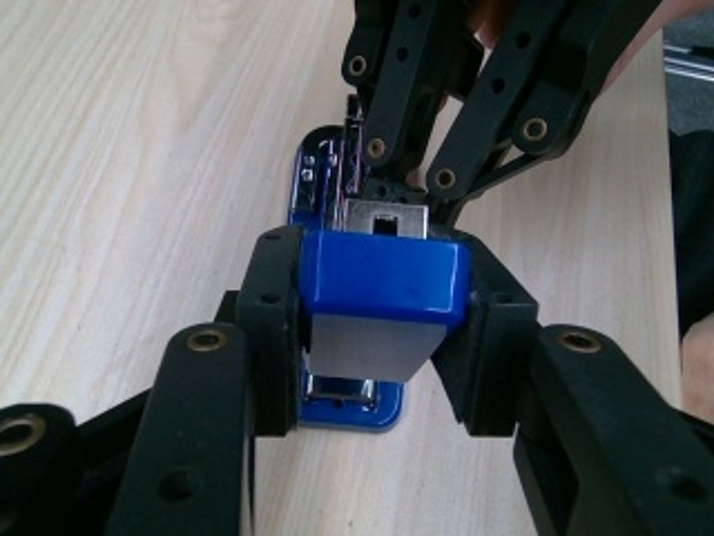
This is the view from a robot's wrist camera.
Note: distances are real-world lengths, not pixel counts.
Let me check the distance from point (18, 204) to point (39, 41).
=> about 10 cm
Tell me how far it is between point (469, 358) and point (404, 182).
=> about 6 cm
the depth at point (39, 41)?
=> about 25 cm
